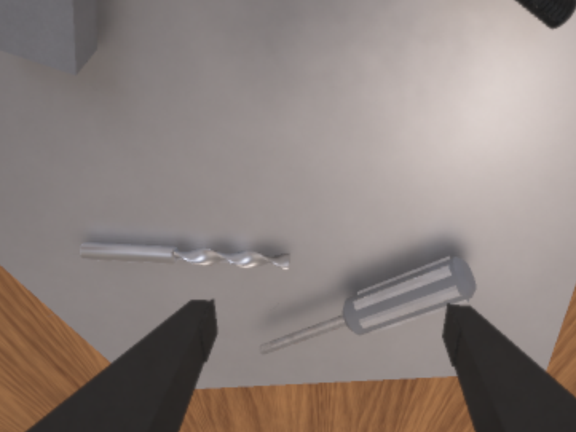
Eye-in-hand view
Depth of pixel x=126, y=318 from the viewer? About 28.8 centimetres.
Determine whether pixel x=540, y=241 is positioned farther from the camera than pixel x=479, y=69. Yes.
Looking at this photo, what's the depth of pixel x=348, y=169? About 18.9 centimetres.
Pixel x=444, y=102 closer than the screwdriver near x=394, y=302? Yes.
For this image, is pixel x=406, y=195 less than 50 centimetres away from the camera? Yes.
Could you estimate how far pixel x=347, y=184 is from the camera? About 19.5 centimetres.
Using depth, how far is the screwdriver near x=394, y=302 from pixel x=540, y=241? About 7.4 centimetres.
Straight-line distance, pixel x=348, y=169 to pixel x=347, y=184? About 0.8 centimetres.
